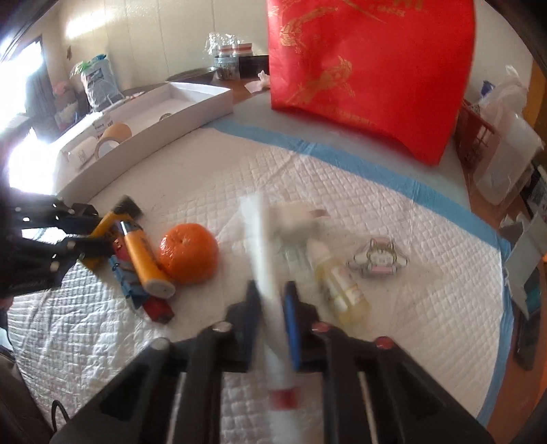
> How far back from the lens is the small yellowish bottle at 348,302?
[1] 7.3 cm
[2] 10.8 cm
2
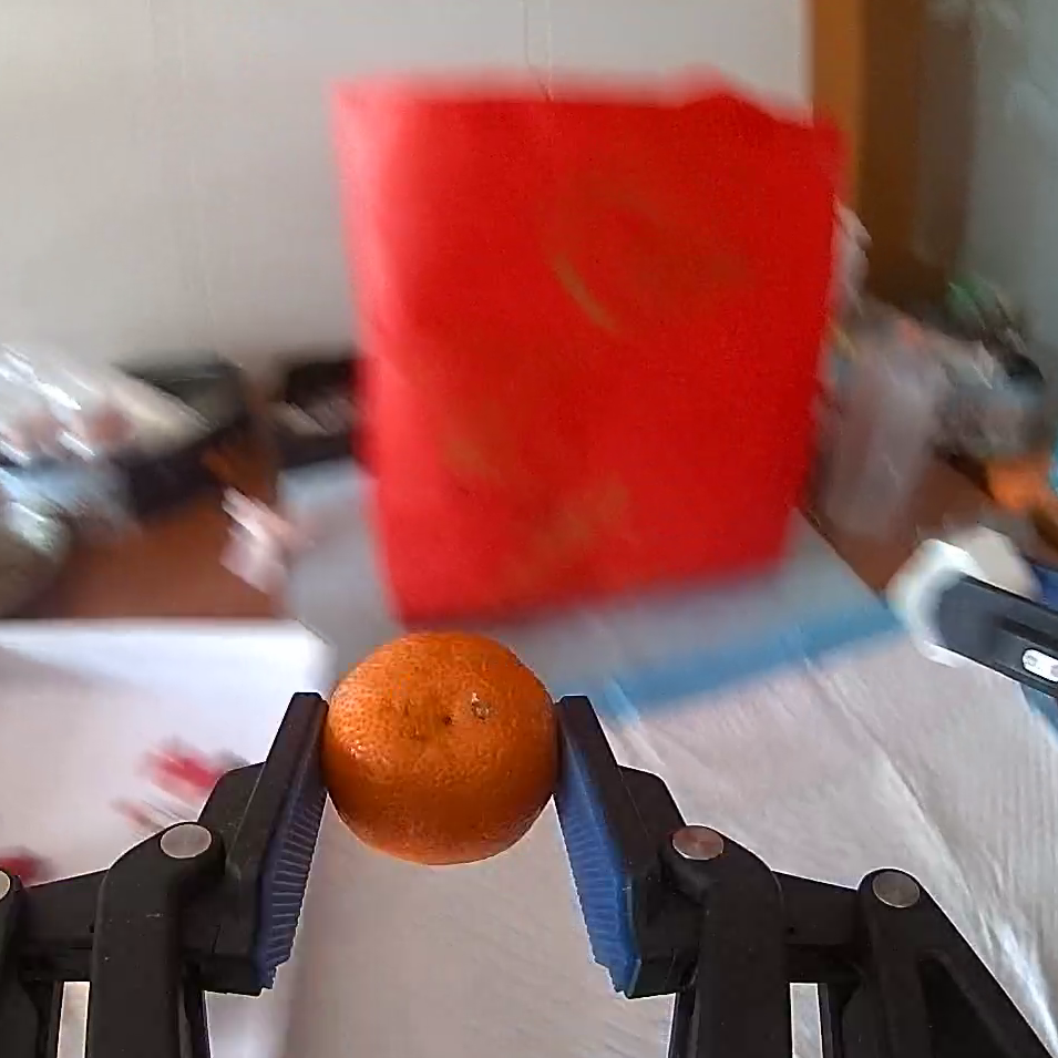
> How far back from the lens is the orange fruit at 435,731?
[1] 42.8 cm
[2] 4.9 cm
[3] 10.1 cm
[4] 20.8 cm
3
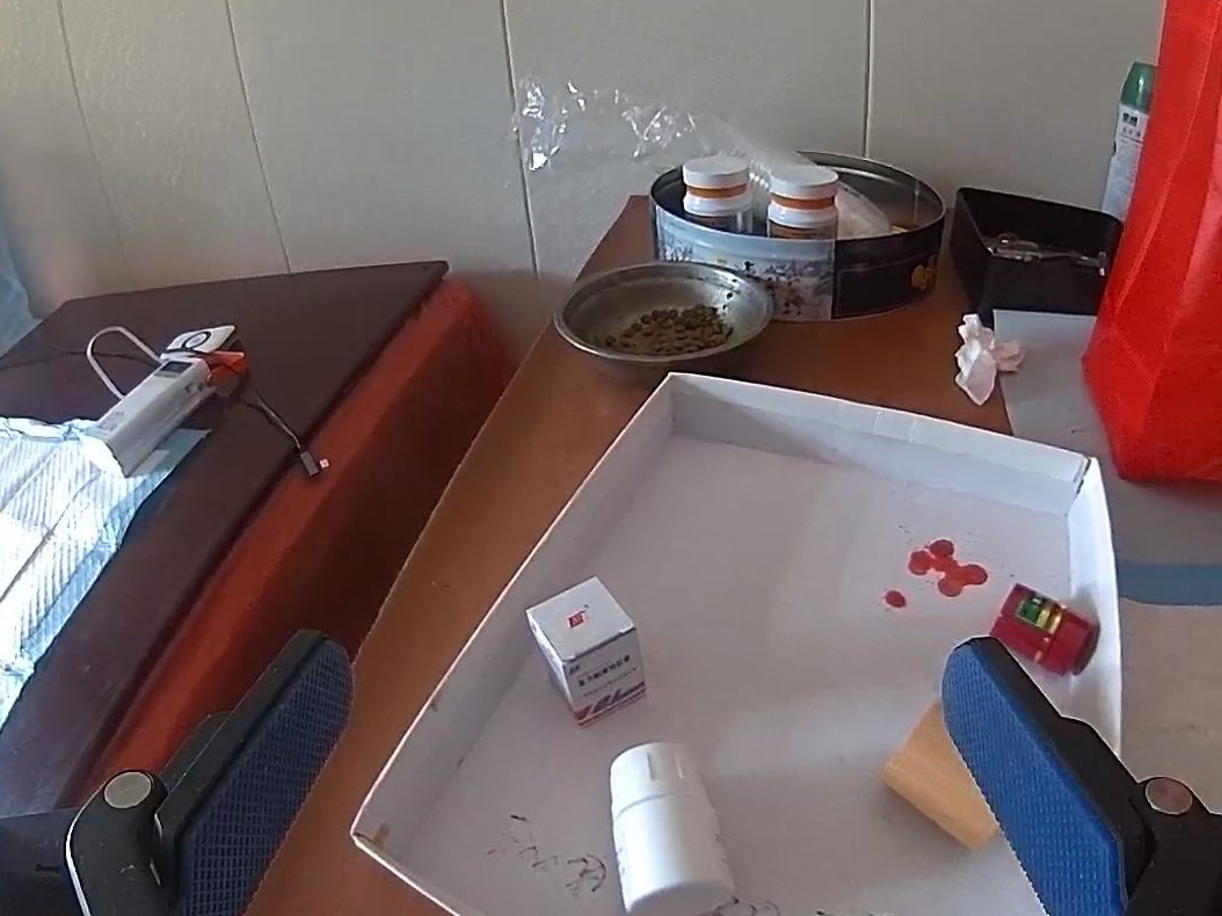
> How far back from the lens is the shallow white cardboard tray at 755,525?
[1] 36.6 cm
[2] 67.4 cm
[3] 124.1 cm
1
